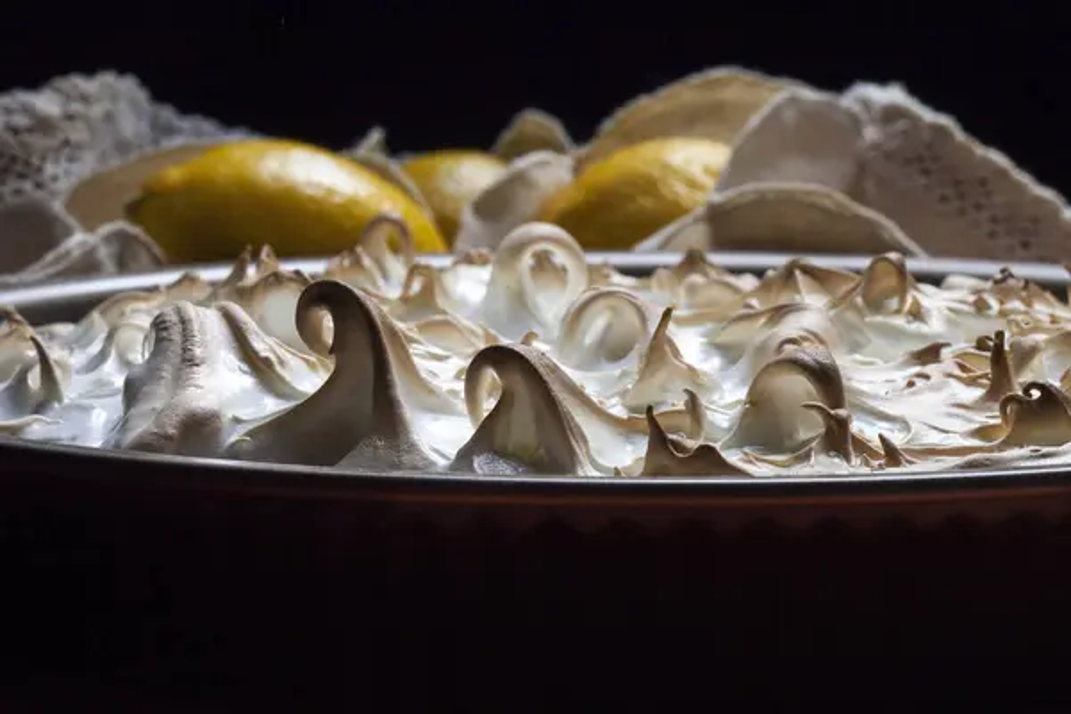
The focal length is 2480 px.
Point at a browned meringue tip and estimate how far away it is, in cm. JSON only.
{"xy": [520, 415], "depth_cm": 45.3}
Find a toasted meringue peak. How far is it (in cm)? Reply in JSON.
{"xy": [345, 397], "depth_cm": 46.6}
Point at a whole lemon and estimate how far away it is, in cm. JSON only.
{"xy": [270, 204], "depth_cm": 74.8}
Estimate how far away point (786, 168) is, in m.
0.801
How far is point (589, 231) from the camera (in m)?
0.764
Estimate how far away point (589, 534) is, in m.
0.404
